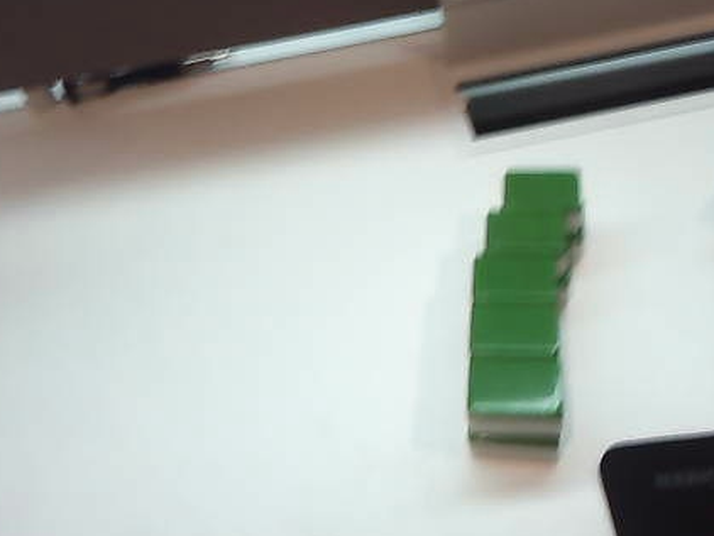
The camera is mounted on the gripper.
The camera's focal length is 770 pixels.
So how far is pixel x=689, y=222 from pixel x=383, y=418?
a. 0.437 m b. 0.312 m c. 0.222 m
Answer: c. 0.222 m
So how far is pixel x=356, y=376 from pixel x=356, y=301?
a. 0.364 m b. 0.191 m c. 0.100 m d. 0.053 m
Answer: d. 0.053 m
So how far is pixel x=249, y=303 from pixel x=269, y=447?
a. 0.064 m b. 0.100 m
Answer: b. 0.100 m
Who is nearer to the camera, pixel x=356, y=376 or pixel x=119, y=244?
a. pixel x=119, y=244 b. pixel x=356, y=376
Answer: b. pixel x=356, y=376
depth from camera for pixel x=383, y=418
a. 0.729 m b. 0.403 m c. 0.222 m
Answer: b. 0.403 m
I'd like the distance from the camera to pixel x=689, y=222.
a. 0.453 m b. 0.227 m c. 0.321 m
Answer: a. 0.453 m
